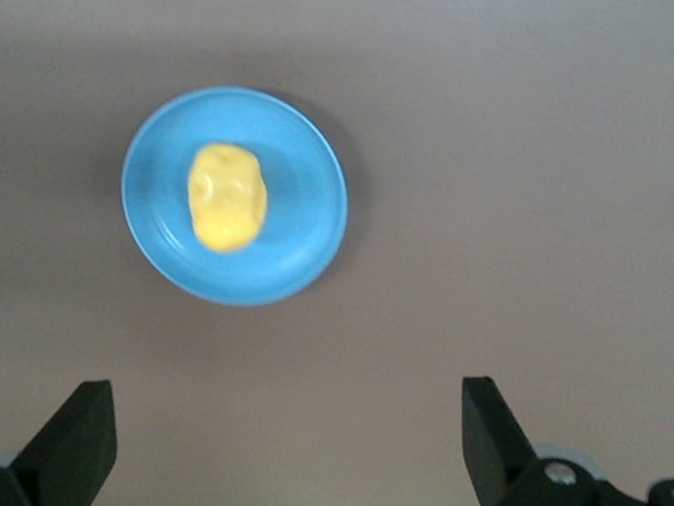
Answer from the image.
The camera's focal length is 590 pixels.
Q: Is a left pan the correct fix for the yellow potato being off-centre?
[A] yes
[B] no
A: A
Q: Would nudging the yellow potato a little to the right in the camera's view make the gap between the yellow potato and the gripper smaller or larger?
[A] larger
[B] smaller
A: B
